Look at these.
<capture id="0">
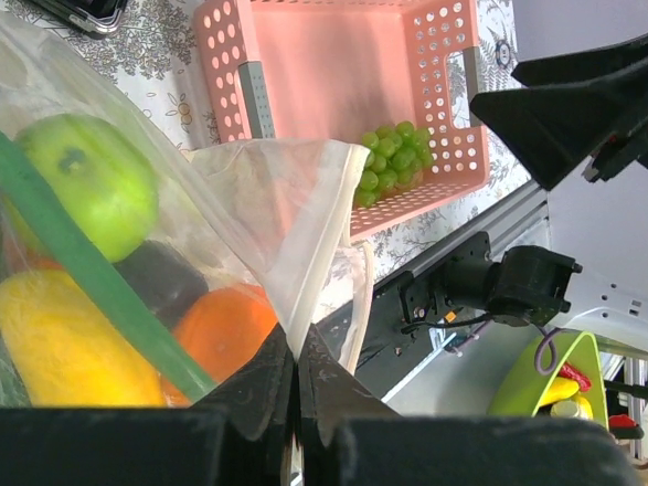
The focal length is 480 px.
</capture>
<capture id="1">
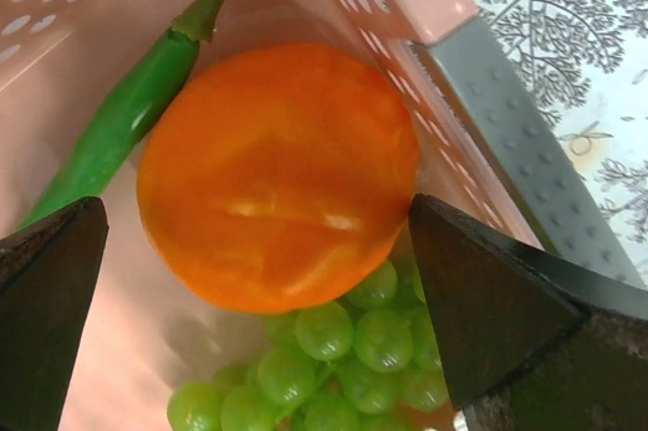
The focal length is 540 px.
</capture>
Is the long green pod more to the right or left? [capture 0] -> left
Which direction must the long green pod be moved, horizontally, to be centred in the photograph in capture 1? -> right
